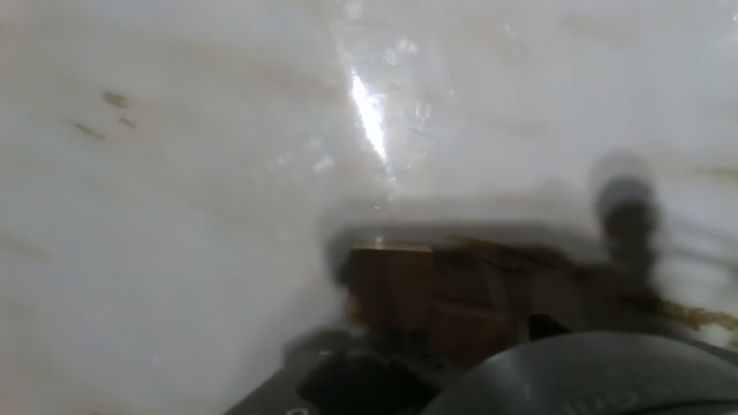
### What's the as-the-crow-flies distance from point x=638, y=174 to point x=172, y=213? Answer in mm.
193 mm

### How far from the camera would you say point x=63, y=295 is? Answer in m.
0.217 m

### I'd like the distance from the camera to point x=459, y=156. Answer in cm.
21.5 cm

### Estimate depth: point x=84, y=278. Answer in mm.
217 mm

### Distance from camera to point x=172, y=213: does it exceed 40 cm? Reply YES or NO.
NO

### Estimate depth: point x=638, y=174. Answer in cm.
21.6 cm

